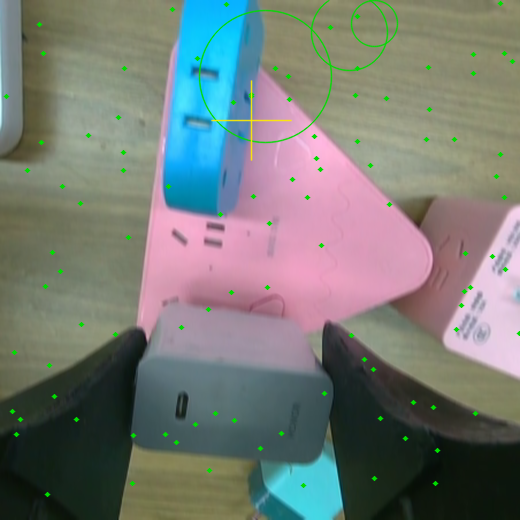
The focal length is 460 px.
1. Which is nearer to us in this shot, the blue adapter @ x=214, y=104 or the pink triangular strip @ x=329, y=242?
blue adapter
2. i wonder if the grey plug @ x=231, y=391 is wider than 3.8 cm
yes
